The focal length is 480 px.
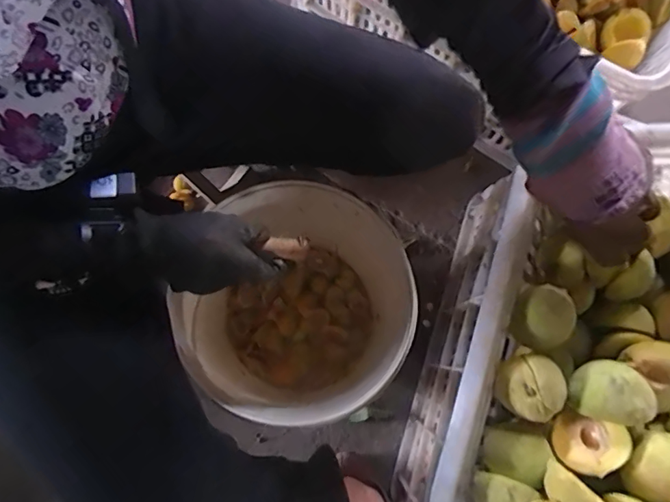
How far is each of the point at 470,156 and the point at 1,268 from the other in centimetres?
70.1

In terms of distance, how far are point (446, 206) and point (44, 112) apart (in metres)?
0.634

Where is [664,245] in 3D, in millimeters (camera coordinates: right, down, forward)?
(292, -5, 451)

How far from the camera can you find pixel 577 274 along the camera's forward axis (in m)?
0.444

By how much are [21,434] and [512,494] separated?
0.387 meters

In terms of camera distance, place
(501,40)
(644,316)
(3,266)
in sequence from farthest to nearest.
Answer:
(644,316) > (3,266) > (501,40)

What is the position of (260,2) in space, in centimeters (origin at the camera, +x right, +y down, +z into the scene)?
(-7.2, -23.9, 45.6)

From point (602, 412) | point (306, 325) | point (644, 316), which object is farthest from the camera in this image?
point (306, 325)

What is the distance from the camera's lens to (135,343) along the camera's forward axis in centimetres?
38.0

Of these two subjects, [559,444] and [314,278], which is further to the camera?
[314,278]

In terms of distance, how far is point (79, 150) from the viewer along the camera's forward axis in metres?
0.370

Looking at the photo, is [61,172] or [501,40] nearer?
[501,40]

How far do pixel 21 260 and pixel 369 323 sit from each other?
0.514 meters

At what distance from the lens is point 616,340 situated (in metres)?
0.432

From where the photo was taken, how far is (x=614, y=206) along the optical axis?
1.178ft

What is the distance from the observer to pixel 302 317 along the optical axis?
74.0 cm

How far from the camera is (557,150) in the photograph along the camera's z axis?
0.342m

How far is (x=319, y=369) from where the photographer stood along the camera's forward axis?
73.1 centimetres

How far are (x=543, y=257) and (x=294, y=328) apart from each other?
40.0 cm

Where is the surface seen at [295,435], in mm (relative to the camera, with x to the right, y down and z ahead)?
(-63, 292, 755)

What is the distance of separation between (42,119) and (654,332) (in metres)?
0.530

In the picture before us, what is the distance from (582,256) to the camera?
1.441 ft

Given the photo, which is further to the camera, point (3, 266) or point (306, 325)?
point (306, 325)
